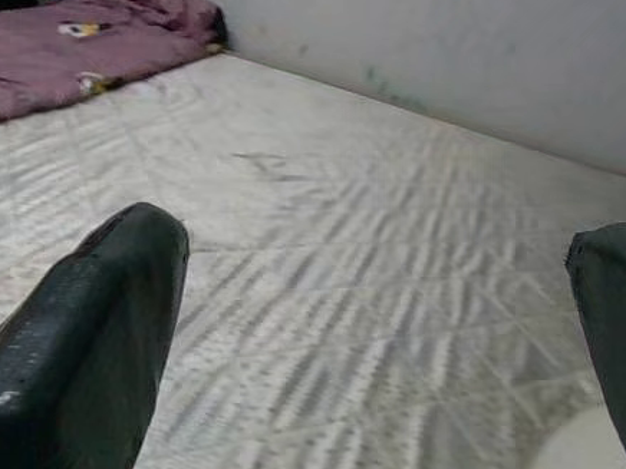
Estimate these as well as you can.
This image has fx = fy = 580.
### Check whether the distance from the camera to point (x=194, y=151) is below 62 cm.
no

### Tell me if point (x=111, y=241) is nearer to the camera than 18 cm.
yes

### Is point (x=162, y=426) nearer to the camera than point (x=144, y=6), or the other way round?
point (x=162, y=426)

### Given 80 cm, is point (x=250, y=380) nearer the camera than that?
yes

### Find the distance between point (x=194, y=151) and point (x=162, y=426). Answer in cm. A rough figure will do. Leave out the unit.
59

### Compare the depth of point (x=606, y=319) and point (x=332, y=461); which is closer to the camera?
point (x=606, y=319)

